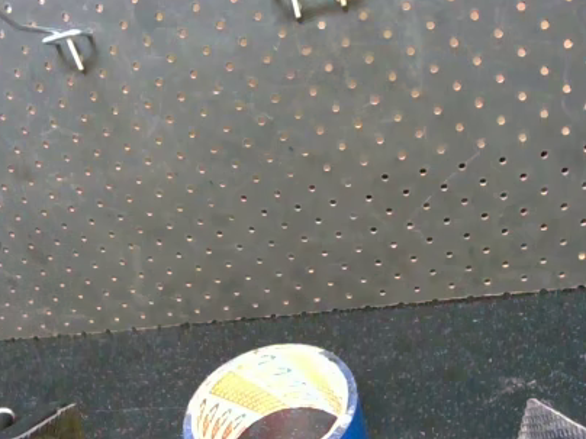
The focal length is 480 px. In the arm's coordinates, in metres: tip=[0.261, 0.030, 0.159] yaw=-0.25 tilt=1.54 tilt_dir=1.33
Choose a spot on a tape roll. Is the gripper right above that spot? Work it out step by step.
Tape roll: pixel (273, 428)
Going straight down, the gripper lands: below the picture
Offset right in the picture: about -0.051 m
Offset up in the picture: about 0.127 m
Picture right, in the arm's axes = (cos(yaw), sin(yaw)) = (cos(-0.25), sin(-0.25)) = (0.969, -0.247)
Picture up, in the arm's axes = (-sin(yaw), cos(yaw)) = (0.247, 0.969)
Move = offset right * picture right + offset up * picture up = -0.051 * (0.969, -0.247) + 0.127 * (0.247, 0.969) = (-0.018, 0.136) m
Target = tip + move = (0.261, 0.030) + (-0.018, 0.136) = (0.243, 0.166) m
Distance to move = sqrt((-0.018)^2 + 0.136^2) = 0.137 m
Lined up (within 0.02 m)? 0.137 >= 0.02, so no
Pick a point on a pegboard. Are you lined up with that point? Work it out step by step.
Pegboard: pixel (396, 151)
Going straight down, the gripper lands: below the picture
Offset right in the picture: about 0.053 m
Offset up in the picture: about 0.244 m
Picture right, in the arm's axes = (cos(yaw), sin(yaw)) = (cos(-0.25), sin(-0.25)) = (0.969, -0.247)
Picture up, in the arm's axes = (-sin(yaw), cos(yaw)) = (0.247, 0.969)
Move = offset right * picture right + offset up * picture up = 0.053 * (0.969, -0.247) + 0.244 * (0.247, 0.969) = (0.112, 0.223) m
Target = tip + move = (0.261, 0.030) + (0.112, 0.223) = (0.373, 0.253) m
Distance to move = sqrt(0.112^2 + 0.223^2) = 0.250 m
Lined up (within 0.02 m)? 0.250 >= 0.02, so no
